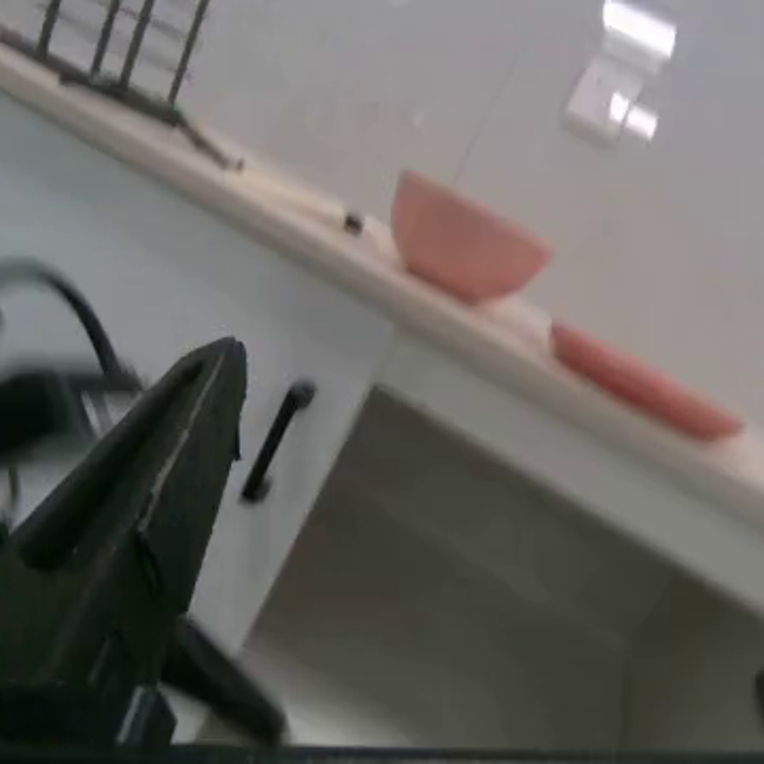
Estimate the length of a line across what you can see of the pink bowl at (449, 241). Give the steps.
Actual size ~ 12.1 cm
Endpoints: (393, 211), (526, 282)
Size in pixels = sqrt((526 - 393)**2 + (282 - 211)**2) = 151 px
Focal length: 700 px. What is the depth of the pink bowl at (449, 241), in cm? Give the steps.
Depth = focal length * actual size / size in pixels = 700 * 12.1 / 151 = 56.1 cm
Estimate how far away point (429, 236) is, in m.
0.538
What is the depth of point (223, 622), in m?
0.542
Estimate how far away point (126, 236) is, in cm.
52.9
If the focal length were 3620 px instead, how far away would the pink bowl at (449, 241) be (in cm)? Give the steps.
Depth = focal length * actual size / size in pixels = 3620 * 12.1 / 151 = 290.1 cm
